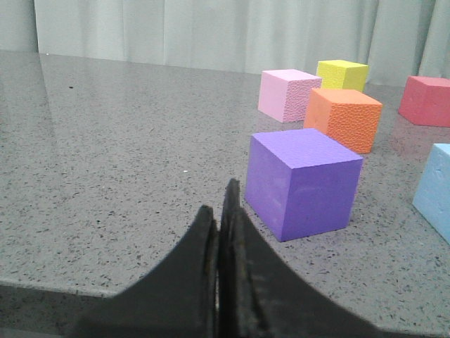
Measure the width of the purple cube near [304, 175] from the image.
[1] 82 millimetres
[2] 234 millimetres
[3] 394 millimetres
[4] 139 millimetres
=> [1] 82 millimetres
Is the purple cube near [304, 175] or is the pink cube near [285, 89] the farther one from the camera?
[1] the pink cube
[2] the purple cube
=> [1] the pink cube
